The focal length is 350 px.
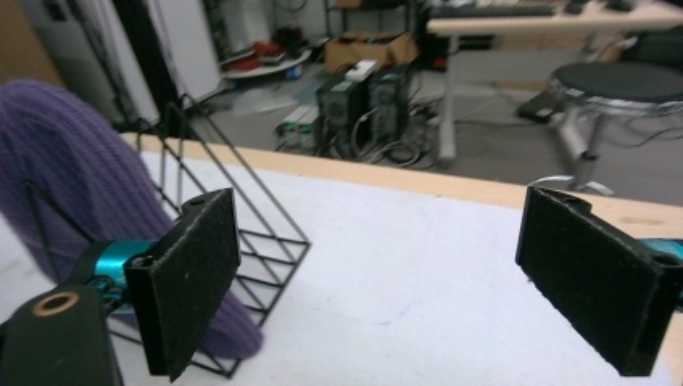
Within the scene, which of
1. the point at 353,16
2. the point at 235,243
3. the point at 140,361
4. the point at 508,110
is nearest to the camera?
the point at 235,243

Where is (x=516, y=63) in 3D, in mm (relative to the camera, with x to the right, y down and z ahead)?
(821, -612, 1633)

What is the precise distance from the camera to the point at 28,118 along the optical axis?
186 millimetres

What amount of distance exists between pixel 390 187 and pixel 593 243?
433 mm

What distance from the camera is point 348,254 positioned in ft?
1.254

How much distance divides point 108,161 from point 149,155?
50.2 centimetres

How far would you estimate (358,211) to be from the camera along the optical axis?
0.440 m

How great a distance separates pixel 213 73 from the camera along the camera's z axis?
2.416m

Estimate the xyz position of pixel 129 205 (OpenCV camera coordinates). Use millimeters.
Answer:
(-116, 6, 190)

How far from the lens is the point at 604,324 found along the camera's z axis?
72 mm

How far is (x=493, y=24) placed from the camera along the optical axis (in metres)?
1.196

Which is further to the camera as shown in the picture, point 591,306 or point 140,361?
point 140,361

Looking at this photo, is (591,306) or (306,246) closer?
(591,306)

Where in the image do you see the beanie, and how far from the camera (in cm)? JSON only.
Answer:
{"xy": [73, 209], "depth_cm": 21.9}

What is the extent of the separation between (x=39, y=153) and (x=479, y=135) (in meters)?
1.943

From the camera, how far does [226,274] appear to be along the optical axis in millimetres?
94

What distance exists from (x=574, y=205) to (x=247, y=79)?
3.208 metres

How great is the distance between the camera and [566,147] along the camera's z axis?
1.653 metres
